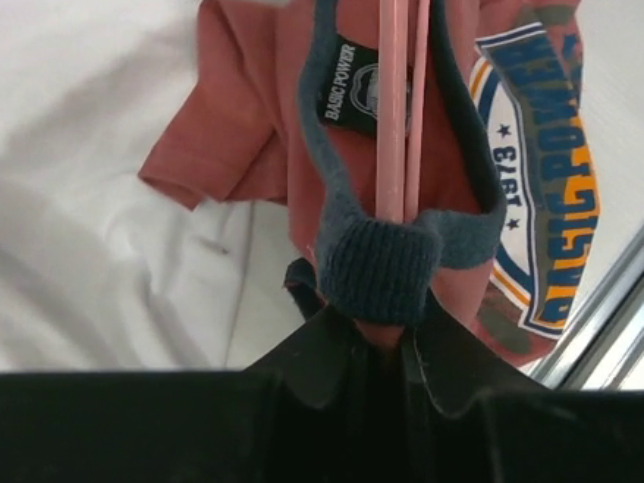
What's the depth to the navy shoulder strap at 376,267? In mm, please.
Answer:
96 millimeters
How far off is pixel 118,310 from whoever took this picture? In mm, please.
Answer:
308 millimeters
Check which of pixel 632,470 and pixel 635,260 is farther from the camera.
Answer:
Pixel 635,260
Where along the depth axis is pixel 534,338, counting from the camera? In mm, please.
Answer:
301 millimeters
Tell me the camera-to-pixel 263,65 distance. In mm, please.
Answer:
296 millimeters
